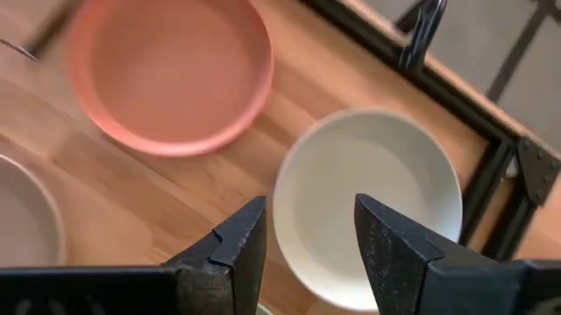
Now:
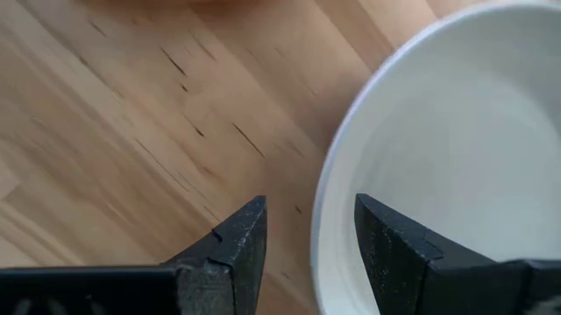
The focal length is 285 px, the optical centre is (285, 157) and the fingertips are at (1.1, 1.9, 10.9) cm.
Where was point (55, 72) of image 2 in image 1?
[162, 188]
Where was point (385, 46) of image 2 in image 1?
[292, 137]
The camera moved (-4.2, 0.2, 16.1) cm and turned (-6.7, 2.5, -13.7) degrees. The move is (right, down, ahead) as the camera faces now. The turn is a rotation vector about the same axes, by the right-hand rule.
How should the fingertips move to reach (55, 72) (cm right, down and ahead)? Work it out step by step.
In image 1: (162, 188)
Lens distortion: small
Without the rotation = (162, 188) rotated by (6.7, -2.5, 13.7) degrees = (147, 123)
Parallax in x = 147 − 55 = 92 px
Pixels from centre = 147 − 285 = -138 px
Depth = (focal length × move right − pixels from centre × move ahead) / parallax = (285 × (-4.2) − (-138) × 16.1) / 92 = (-1197 − (-2221.8)) / 92 = 1024.8 / 92 = 11.1 cm
Right of the camera ≈ -9.1 cm
Down from the camera ≈ -3.4 cm
From the fingertips = (right, down, depth) − fingertips = (-9.1, -3.4, 11.1) − (1.1, 1.9, 10.9) = (-10.2, -5.3, 0.2) cm
Between the fingers? no
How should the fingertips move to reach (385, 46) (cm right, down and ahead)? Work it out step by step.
In image 1: (292, 137)
Lens distortion: small
Without the rotation = (292, 137) rotated by (6.7, -2.5, 13.7) degrees = (288, 104)
Parallax in x = 288 − 385 = -97 px
Pixels from centre = 288 − 285 = 3 px
Depth = (focal length × move right − pixels from centre × move ahead) / parallax = (285 × (-4.2) − 3 × 16.1) / (-97) = (-1197 − 48.3) / (-97) = -1245.3 / (-97) = 12.8 cm
Right of the camera = (x − centre x) × depth / focal length = (385 − 285) × 12.8 / 285 = 4.5 cm
Down from the camera = (y − centre y) × depth / focal length = (46 − 157) × 12.8 / 285 = -5.0 cm
From the fingertips = (right, down, depth) − fingertips = (4.5, -5.0, 12.8) − (1.1, 1.9, 10.9) = (3.4, -6.9, 1.9) cm
Between the fingers? no
